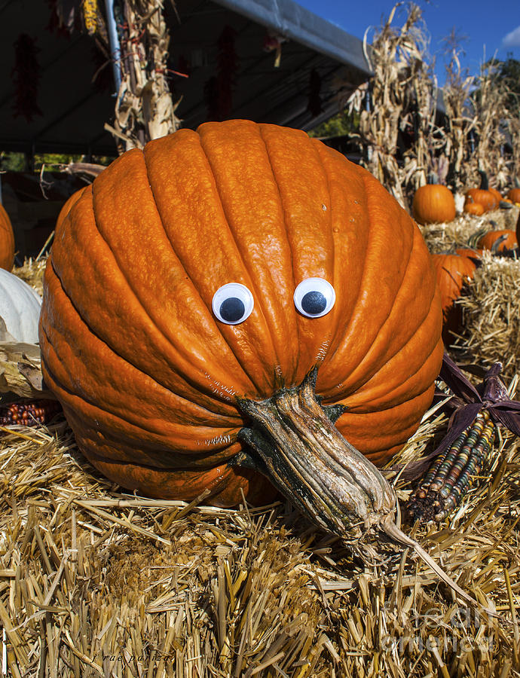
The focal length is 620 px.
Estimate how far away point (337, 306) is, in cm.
57.8
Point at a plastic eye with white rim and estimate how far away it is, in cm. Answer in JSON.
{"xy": [314, 297], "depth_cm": 56.3}
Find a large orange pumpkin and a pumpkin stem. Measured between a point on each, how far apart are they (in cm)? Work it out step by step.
Large orange pumpkin: at (236, 307), depth ≈ 55.4 cm
Pumpkin stem: at (322, 468), depth ≈ 53.8 cm
Gap across the image ≈ 15.9 cm
Depth gap = 55.4 - 53.8 = 1.6 cm
Total distance = sqrt(gap across the image^2 + depth gap^2) = sqrt(15.9^2 + 1.6^2) = 16.0 cm
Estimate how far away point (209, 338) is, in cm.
56.4
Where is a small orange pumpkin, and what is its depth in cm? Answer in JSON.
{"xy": [452, 288], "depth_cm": 129.0}
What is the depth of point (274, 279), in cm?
57.1
